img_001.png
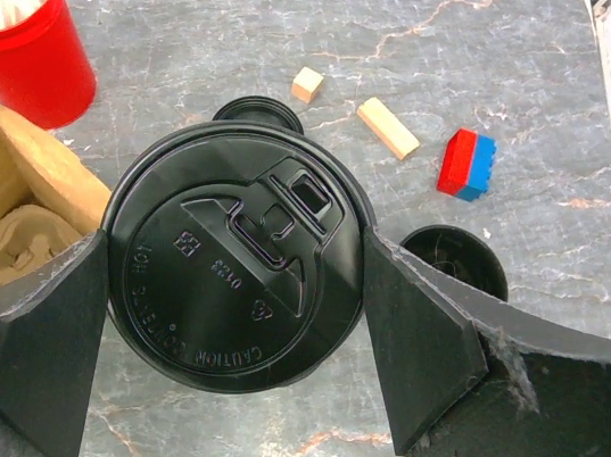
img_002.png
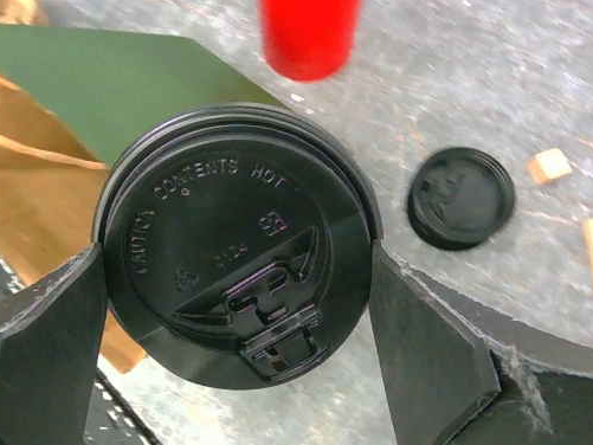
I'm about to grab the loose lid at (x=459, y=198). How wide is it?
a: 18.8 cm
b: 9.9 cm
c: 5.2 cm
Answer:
b
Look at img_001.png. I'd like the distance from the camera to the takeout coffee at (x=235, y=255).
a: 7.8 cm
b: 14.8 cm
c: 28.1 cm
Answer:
b
